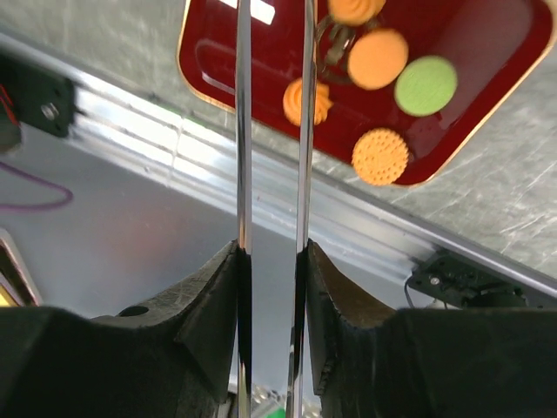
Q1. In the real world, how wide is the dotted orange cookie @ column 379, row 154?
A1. approximately 1.9 inches

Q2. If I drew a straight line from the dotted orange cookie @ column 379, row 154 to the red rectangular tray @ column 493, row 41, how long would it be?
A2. approximately 4.4 inches

